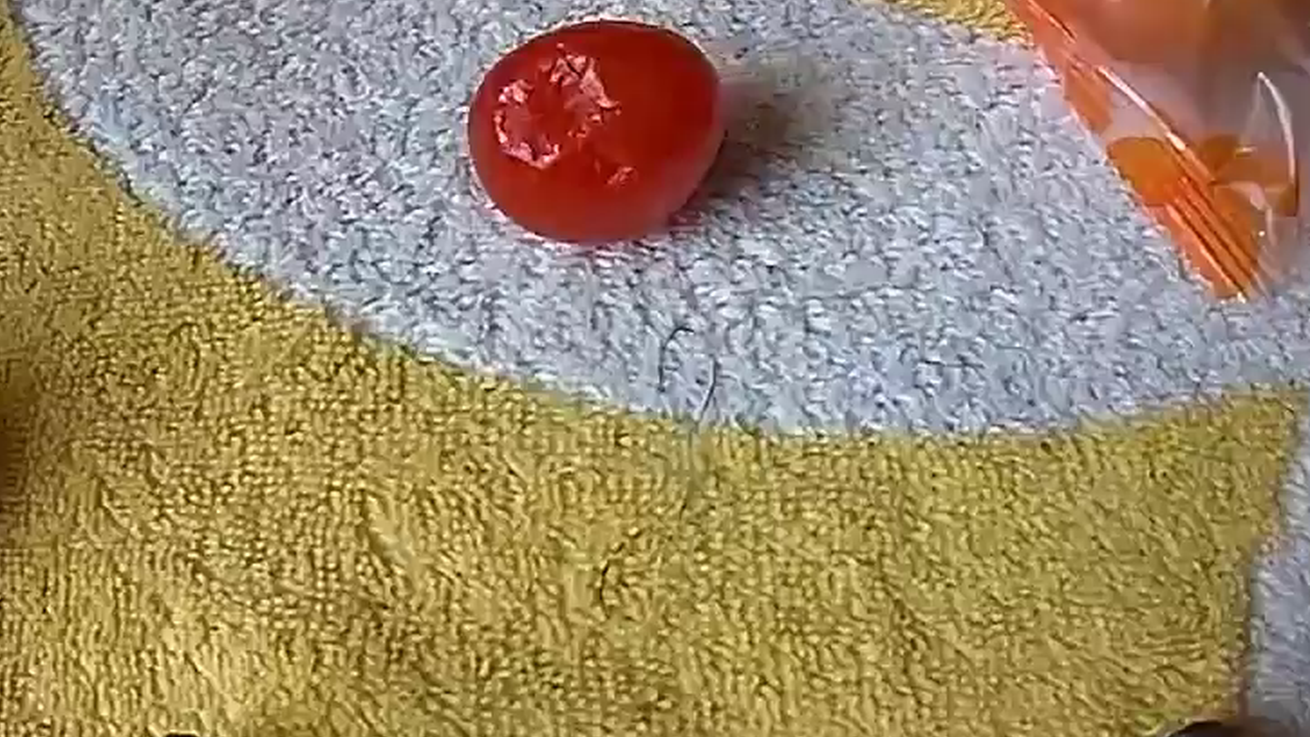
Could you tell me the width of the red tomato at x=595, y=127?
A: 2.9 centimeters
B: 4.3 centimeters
A

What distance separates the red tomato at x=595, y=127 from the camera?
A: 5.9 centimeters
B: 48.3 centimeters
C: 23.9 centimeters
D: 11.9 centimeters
D

